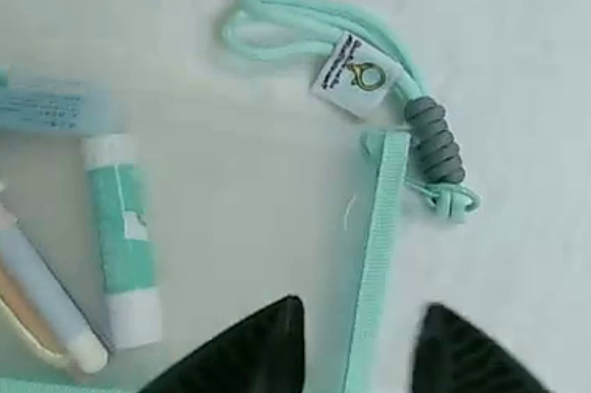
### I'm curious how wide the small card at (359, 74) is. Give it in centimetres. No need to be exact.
3 centimetres.

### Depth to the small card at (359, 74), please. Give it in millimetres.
321 millimetres.

